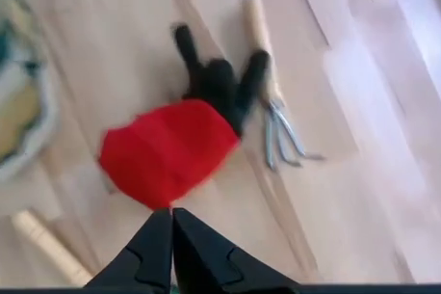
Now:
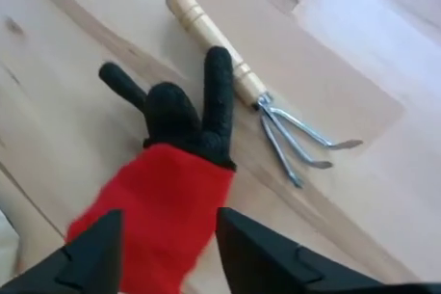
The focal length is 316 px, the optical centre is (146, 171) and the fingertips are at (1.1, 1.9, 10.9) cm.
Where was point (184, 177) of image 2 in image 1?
[210, 130]
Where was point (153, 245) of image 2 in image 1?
[171, 167]
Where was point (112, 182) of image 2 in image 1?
[151, 114]
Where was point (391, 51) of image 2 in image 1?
[368, 110]
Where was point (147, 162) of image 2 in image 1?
[186, 109]
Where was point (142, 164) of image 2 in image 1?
[181, 109]
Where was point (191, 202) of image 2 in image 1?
[207, 148]
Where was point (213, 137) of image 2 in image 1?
[238, 111]
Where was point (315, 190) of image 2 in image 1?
[280, 179]
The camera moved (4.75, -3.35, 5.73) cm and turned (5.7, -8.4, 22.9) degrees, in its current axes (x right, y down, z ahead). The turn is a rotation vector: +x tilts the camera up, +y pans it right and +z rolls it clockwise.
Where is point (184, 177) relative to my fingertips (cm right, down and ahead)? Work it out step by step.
Same point in image 1: (210, 130)
Lens distortion: small
Without the rotation = (210, 130) rotated by (-5.7, 8.4, -22.9) degrees = (242, 129)
Shift in x = 242 - 184 = 58 px
Pixels from centre = 242 - 146 = 96 px
Depth = (focal length * move right - pixels from centre * move ahead) / shift = (316 * 4.75 - 96 * 5.73) / 58 = (1501 - 550.08) / 58 = 950.92 / 58 = 16.4 cm
Right of the camera = (x - centre x) * depth / focal length = (184 - 146) * 16.4 / 316 = 2.0 cm
Down from the camera = (y - centre y) * depth / focal length = (177 - 171) * 16.4 / 316 = 0.3 cm
From the fingertips = (right, down, depth) - fingertips = (2.0, 0.3, 16.4) - (1.1, 1.9, 10.9) = (0.9, -1.6, 5.5) cm
Between the fingers? no
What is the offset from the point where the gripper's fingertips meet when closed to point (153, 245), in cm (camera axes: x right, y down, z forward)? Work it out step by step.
Same point in image 1: (171, 167)
Lens distortion: small
Without the rotation = (171, 167) rotated by (-5.7, 8.4, -22.9) degrees = (220, 179)
Shift in x = 220 - 153 = 67 px
Pixels from centre = 220 - 146 = 74 px
Depth = (focal length * move right - pixels from centre * move ahead) / shift = (316 * 4.75 - 74 * 5.73) / 67 = (1501 - 424.02) / 67 = 1076.98 / 67 = 16.1 cm
Right of the camera = (x - centre x) * depth / focal length = (153 - 146) * 16.1 / 316 = 0.4 cm
Down from the camera = (y - centre y) * depth / focal length = (245 - 171) * 16.1 / 316 = 3.8 cm
From the fingertips = (right, down, depth) - fingertips = (0.4, 3.8, 16.1) - (1.1, 1.9, 10.9) = (-0.7, 1.9, 5.2) cm
Between the fingers? no
